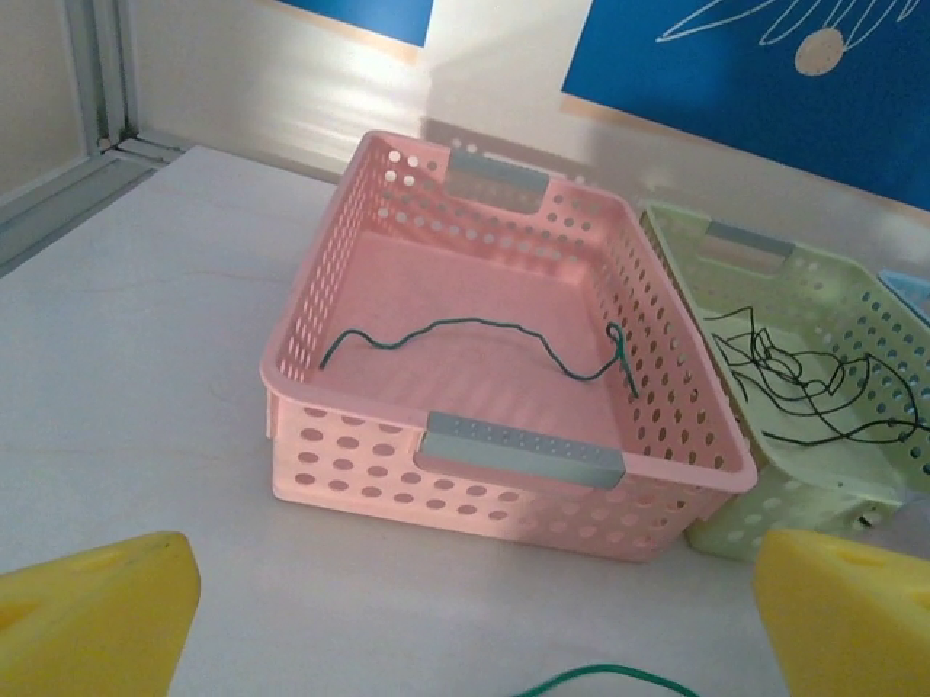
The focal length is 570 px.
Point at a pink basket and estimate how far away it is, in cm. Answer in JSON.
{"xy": [365, 437], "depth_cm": 22.6}
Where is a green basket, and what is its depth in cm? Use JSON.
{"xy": [814, 495], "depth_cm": 25.3}
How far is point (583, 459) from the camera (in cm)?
21.8
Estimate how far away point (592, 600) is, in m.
0.266
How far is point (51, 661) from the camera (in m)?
0.064
